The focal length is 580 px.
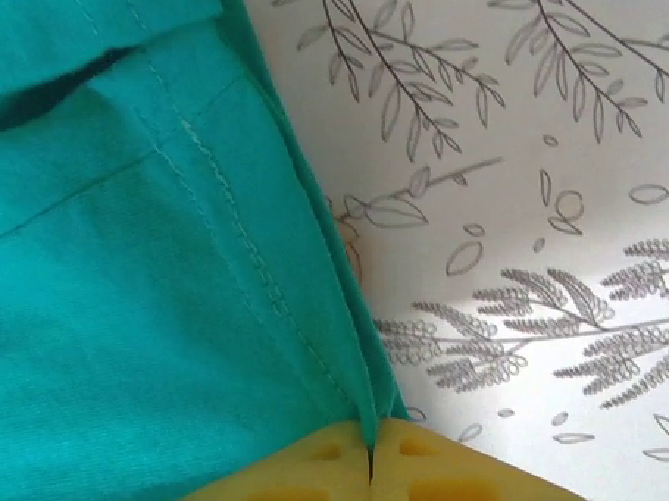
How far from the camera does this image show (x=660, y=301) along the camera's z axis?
0.119 meters

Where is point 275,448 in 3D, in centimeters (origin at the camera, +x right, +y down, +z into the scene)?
(-1.1, 3.9, 11.4)

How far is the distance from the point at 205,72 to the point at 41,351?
0.200 ft

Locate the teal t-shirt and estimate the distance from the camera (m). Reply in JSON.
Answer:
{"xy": [350, 385], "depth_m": 0.105}

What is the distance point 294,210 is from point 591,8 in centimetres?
6.7

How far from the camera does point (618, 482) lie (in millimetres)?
131

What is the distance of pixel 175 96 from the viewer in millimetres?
99

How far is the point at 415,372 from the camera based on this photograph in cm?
12.2

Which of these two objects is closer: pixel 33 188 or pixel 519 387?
pixel 33 188

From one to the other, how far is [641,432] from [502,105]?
82 millimetres

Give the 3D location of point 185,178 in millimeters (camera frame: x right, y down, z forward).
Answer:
(-26, -13, 102)

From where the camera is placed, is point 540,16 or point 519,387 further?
point 519,387

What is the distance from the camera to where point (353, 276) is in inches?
4.40

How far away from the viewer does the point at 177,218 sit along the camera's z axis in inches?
4.07

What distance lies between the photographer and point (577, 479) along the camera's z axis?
130 millimetres

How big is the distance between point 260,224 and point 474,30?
5.3cm

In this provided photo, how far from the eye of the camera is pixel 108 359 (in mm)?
111
